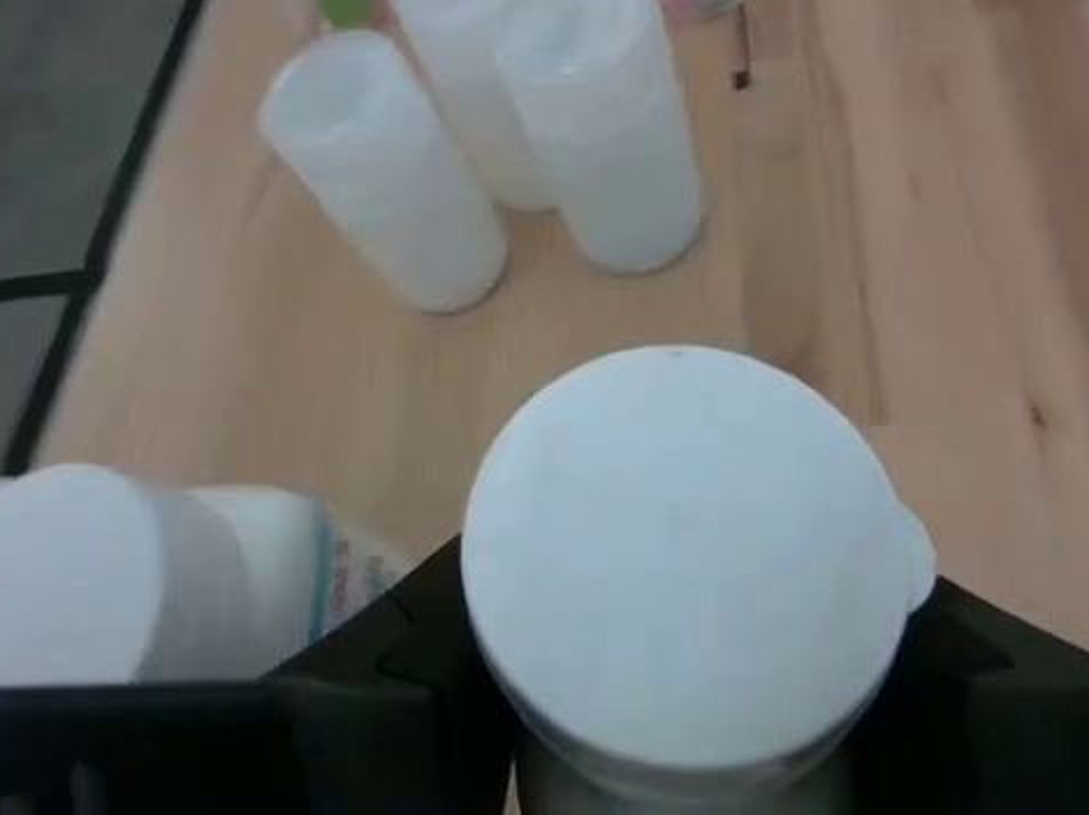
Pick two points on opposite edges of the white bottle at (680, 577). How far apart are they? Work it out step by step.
True span ~ 4.6 cm
Edge pixels: (464, 580), (934, 575)
Apparent span = sqrt((934 - 464)**2 + (580 - 575)**2) = 470 px
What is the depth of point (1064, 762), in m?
0.048
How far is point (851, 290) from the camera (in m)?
0.325
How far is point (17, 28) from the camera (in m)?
2.485
